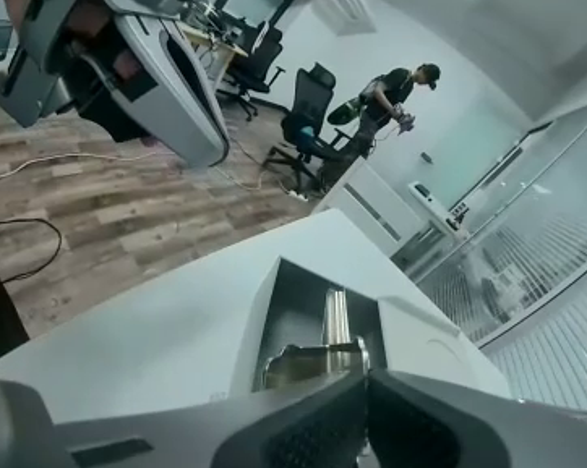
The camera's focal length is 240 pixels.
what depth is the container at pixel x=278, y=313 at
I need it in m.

Around 0.24m.

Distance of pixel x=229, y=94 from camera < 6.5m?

Yes

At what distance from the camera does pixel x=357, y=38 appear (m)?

3.25m from the camera.

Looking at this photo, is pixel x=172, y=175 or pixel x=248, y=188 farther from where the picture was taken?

Pixel x=248, y=188.

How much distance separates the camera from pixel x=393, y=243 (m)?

0.88m from the camera.

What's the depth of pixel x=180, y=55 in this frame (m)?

About 0.15m.

